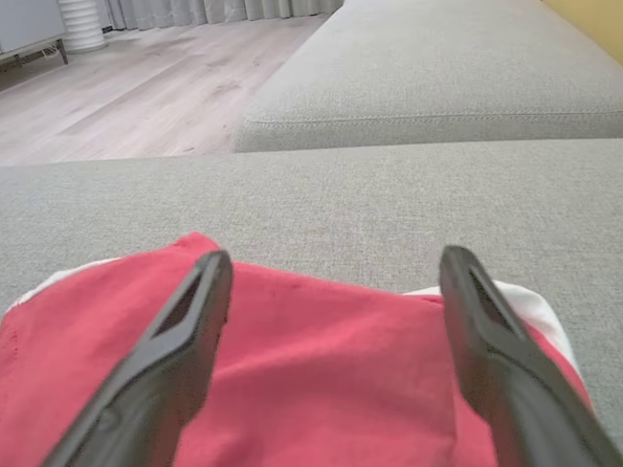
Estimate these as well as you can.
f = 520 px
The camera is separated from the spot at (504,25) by 88.1cm.
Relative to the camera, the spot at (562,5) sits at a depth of 118.1cm.
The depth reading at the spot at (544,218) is 30.3cm.
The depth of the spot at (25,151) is 172.8cm.
